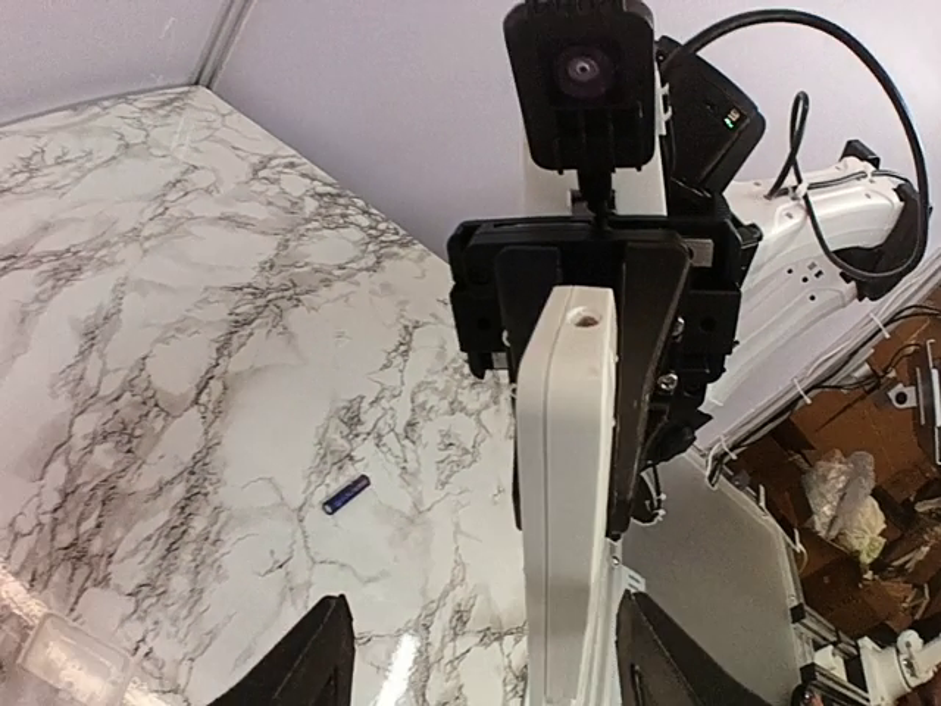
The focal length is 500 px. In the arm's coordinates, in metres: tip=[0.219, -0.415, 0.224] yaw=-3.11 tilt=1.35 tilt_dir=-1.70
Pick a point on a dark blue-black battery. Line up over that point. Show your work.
Dark blue-black battery: pixel (334, 503)
Spot straight below the gripper: below the image
Error right in the image: about 0.017 m
Error up in the image: about 0.148 m
Image right, in the arm's axes = (cos(yaw), sin(yaw)) = (cos(-3.11), sin(-3.11)) = (-1.000, -0.032)
Image up, in the arm's axes = (-sin(yaw), cos(yaw)) = (0.032, -1.000)
Move = error right * image right + error up * image up = 0.017 * (-1.000, -0.032) + 0.148 * (0.032, -1.000) = (-0.012, -0.149) m
New position = tip + move = (0.219, -0.415) + (-0.012, -0.149) = (0.207, -0.564) m
Length of the move = sqrt((-0.012)^2 + (-0.149)^2) = 0.149 m
Lined up before moving (within 0.02 m)? 0.149 >= 0.02, so no
